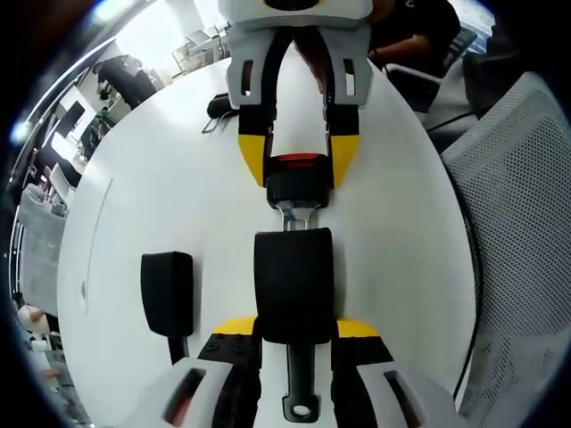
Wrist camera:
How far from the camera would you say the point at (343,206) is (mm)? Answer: 147mm
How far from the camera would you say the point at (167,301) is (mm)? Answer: 114mm
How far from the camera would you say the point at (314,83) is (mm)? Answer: 215mm
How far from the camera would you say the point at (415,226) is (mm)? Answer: 132mm
